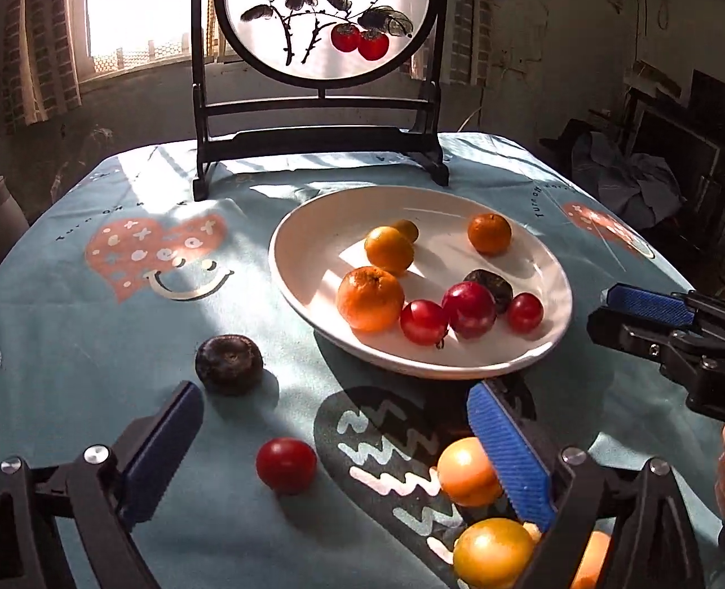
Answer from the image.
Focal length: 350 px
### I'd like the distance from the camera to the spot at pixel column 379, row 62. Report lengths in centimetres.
Around 40.2cm

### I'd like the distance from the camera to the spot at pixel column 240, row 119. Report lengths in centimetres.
Around 92.3cm

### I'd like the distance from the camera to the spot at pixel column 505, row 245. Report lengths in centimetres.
Around 32.4cm

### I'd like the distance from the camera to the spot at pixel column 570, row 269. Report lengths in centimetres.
Around 32.9cm

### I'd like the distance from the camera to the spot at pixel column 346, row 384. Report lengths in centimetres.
Around 21.5cm

